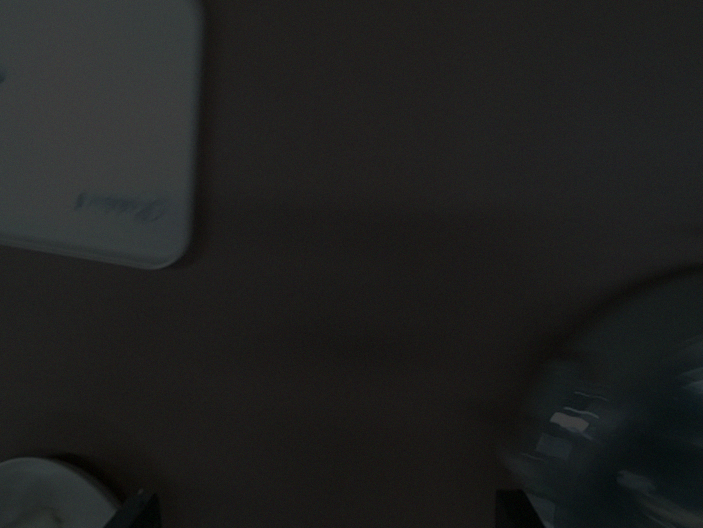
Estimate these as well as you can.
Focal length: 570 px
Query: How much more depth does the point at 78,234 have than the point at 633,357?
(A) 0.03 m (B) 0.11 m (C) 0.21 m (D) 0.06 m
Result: (C)
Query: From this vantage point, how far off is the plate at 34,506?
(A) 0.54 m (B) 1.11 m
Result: (A)
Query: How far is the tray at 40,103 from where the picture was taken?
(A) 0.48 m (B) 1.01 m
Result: (A)
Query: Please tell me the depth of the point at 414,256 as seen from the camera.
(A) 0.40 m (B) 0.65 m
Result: (A)
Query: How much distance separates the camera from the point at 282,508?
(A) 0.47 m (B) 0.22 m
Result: (A)
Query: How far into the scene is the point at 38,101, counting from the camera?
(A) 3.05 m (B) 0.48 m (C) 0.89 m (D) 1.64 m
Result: (B)
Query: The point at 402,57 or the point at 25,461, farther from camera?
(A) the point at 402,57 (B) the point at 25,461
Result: (B)
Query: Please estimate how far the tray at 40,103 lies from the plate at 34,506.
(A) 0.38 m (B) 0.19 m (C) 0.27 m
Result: (A)
